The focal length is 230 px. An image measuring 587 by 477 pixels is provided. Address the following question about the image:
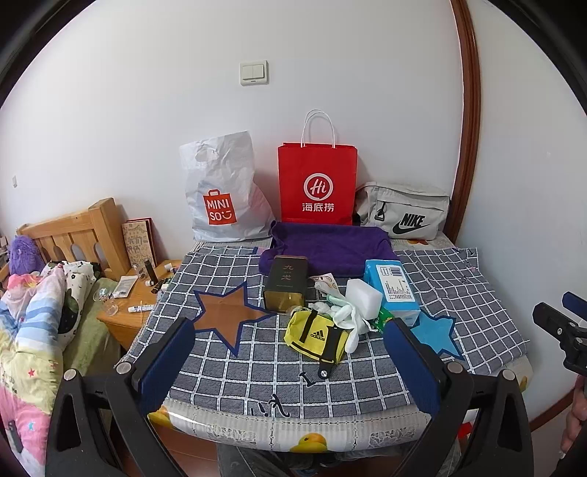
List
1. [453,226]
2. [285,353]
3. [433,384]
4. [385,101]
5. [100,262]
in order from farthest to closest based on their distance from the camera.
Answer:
[100,262] → [453,226] → [385,101] → [285,353] → [433,384]

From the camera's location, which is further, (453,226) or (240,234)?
(453,226)

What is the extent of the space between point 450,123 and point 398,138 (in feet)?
0.86

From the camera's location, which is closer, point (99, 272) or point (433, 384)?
point (433, 384)

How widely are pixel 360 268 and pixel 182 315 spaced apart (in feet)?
1.39

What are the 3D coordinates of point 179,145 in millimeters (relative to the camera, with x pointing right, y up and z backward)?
(-394, 390, -664)

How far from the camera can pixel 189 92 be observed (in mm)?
560

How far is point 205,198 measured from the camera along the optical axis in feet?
1.91

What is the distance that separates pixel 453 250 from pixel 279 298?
0.63 m

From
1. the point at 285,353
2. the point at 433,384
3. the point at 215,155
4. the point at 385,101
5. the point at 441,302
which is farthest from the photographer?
the point at 385,101

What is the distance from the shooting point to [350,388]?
1.025ft

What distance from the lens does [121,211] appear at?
79.1 cm

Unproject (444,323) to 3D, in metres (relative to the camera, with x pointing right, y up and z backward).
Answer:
(0.337, -0.148, -0.392)

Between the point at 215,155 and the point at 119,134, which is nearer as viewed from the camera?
the point at 215,155

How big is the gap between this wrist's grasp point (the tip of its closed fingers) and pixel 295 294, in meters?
0.29

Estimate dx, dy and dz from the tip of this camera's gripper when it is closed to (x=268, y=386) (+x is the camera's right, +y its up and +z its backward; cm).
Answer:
(-3.5, -17.8, -18.9)

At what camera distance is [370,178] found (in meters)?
0.74

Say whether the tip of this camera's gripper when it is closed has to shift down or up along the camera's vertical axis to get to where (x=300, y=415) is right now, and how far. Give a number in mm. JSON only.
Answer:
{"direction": "down", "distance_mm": 203}

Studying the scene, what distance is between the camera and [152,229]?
0.85 meters

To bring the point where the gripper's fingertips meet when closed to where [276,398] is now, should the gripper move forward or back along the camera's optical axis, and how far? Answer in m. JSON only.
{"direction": "forward", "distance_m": 0.170}

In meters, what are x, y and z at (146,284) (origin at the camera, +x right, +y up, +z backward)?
(-0.569, -0.118, -0.759)

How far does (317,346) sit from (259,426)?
168 millimetres

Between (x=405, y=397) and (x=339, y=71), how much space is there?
0.86 metres

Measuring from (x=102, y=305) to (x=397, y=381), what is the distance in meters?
1.00

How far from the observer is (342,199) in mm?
659

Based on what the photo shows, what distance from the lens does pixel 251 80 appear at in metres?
0.55

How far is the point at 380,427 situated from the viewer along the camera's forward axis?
0.25 meters
